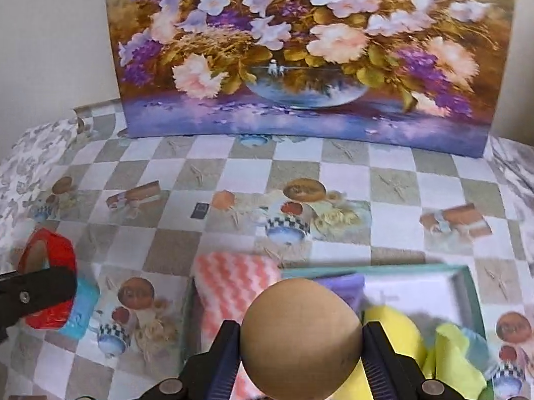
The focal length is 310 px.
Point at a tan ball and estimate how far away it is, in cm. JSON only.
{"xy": [302, 335], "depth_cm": 10.8}
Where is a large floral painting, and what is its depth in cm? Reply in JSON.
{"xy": [302, 13], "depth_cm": 31.4}
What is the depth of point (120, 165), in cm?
43.9
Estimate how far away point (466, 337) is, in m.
0.252
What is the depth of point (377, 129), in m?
0.415
